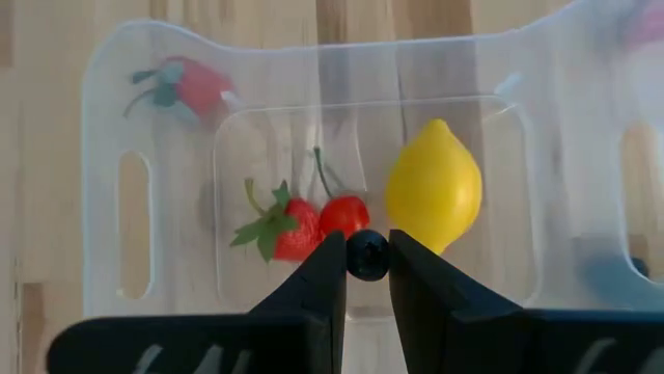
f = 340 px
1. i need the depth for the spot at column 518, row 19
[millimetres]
Around 186 mm
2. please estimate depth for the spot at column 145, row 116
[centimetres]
Around 18.9 cm
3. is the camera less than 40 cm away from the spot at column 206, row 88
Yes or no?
Yes
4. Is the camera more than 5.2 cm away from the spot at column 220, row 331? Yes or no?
No
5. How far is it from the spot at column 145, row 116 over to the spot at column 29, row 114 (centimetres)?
Around 6.8 cm
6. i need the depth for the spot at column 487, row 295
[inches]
Around 2.5 in
